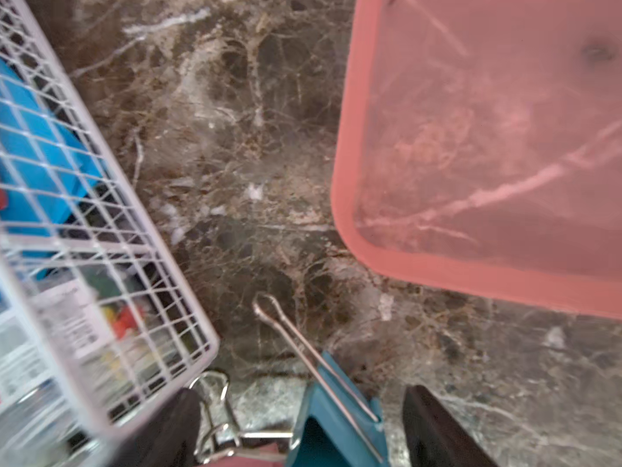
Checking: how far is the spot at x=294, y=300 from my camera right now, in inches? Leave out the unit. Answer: 5
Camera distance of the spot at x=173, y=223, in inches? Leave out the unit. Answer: 6
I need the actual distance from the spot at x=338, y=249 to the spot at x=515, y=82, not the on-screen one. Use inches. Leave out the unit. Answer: 4
